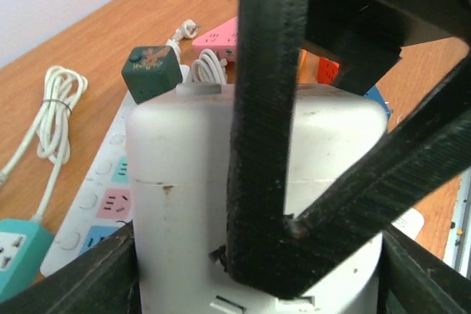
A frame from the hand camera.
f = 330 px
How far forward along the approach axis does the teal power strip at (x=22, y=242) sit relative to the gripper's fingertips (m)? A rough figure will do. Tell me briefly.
I'd say 0.15 meters.
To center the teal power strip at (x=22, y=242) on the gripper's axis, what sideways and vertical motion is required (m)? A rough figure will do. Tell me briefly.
0.23 meters left and 0.17 meters down.
